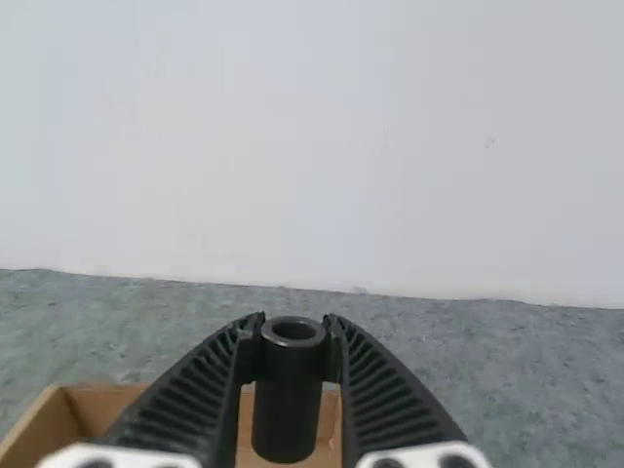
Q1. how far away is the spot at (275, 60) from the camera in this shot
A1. I'd estimate 31.1 cm.

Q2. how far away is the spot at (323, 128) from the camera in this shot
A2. I'd estimate 32.5 cm.

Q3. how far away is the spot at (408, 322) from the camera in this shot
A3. I'd estimate 33.1 cm.

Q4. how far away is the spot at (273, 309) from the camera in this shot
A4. I'd estimate 34.6 cm.

